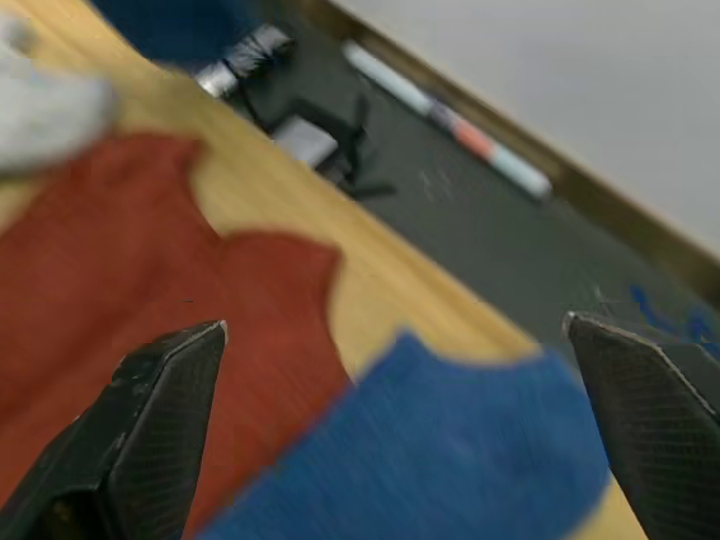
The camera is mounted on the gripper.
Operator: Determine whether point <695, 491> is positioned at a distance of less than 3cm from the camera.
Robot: no
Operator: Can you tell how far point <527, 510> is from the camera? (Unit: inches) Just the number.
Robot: 6.4
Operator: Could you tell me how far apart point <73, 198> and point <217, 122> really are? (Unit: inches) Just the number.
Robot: 3.1
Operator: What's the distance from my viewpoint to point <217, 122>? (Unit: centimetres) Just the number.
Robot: 25.8
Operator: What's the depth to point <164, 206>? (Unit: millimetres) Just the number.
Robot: 224
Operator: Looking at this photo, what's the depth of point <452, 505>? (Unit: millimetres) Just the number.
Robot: 164
